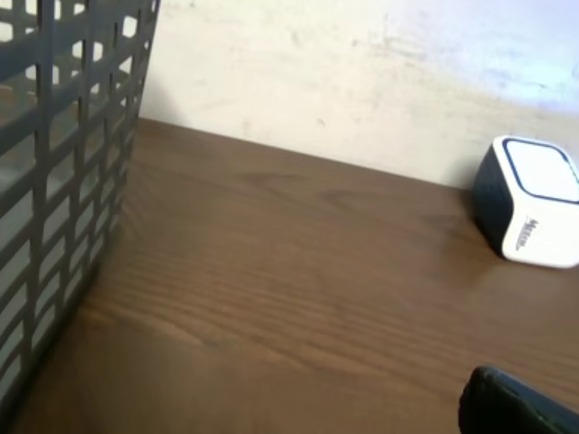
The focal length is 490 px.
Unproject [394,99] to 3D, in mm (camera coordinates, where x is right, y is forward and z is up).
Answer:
(120, 588, 136)

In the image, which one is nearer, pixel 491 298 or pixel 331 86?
pixel 491 298

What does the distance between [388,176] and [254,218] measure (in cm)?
22.4

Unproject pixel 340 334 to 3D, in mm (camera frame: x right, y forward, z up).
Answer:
(36, 363, -86)

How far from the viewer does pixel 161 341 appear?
31.3 centimetres

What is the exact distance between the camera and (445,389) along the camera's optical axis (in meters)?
0.344

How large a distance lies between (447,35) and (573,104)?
0.162 metres

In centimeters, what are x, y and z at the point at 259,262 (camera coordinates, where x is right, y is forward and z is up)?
(-2.7, 41.3, -3.8)

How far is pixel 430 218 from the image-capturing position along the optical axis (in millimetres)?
554

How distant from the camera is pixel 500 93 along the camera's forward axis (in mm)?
579

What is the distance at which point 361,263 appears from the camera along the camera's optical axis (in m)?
0.448

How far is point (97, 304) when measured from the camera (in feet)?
1.066

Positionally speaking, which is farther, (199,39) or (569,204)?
(199,39)

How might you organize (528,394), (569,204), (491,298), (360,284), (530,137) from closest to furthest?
(528,394)
(360,284)
(491,298)
(569,204)
(530,137)

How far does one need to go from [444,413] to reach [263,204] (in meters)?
0.251

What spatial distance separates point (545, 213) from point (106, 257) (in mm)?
397

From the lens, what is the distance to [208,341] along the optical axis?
324mm

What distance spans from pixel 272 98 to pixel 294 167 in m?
0.090

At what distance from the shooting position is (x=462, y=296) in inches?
17.34

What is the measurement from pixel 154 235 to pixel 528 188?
0.357m

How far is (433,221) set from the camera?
1.800 ft

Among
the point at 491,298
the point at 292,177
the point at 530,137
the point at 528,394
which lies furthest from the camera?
the point at 530,137

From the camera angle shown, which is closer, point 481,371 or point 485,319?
point 481,371
